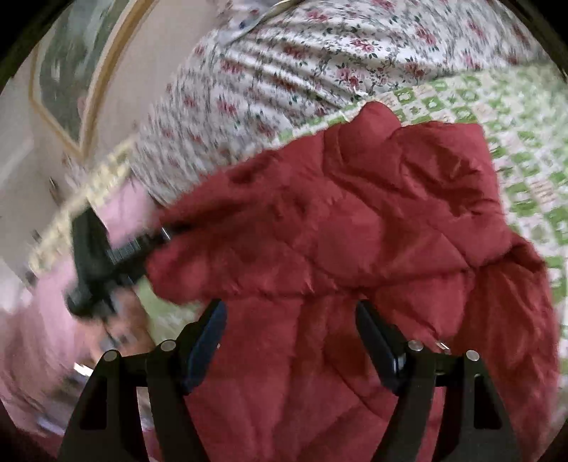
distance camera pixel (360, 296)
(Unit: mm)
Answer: 193
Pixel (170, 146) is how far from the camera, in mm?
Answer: 547
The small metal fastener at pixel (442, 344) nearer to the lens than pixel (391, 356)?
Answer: no
